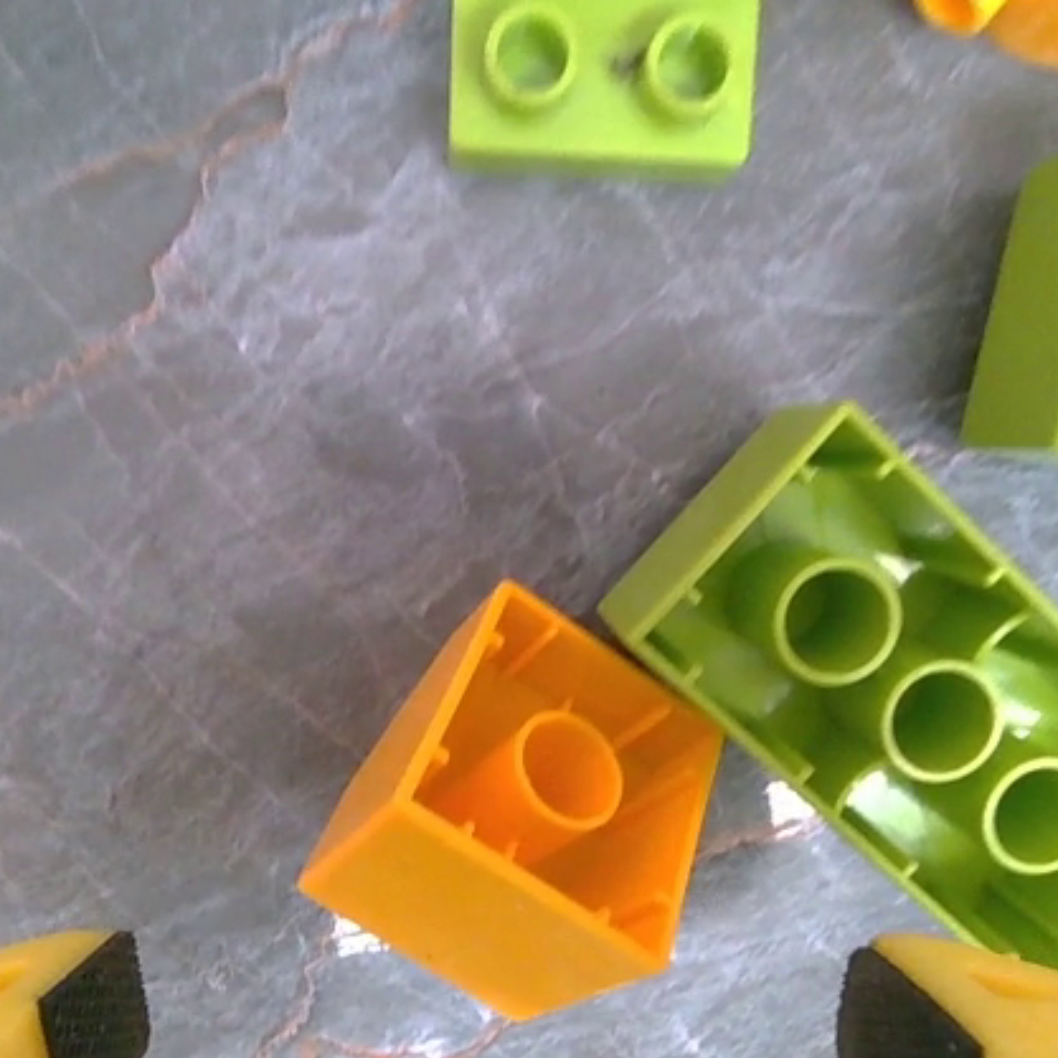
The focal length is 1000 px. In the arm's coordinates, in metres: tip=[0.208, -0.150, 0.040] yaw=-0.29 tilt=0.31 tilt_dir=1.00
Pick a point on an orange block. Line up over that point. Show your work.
Orange block: pixel (511, 835)
Going straight down, the gripper lands at: (488, 953)
Gap right in the image ≈ 0.003 m
Gap up in the image ≈ 0.010 m
Image right, in the arm's axes = (cos(yaw), sin(yaw)) = (cos(-0.29), sin(-0.29)) = (0.958, -0.286)
Image up, in the arm's axes = (-sin(yaw), cos(yaw)) = (0.286, 0.958)
Move = gap right × image right + gap up × image up = 0.003 × (0.958, -0.286) + 0.010 × (0.286, 0.958) = (0.006, 0.009) m
Target = tip + move = (0.208, -0.150) + (0.006, 0.009) = (0.214, -0.141) m
Distance to move = √(0.006² + 0.009²) = 0.011 m
Lined up to begin with (within 0.02 m)? 0.011 < 0.02, so yes
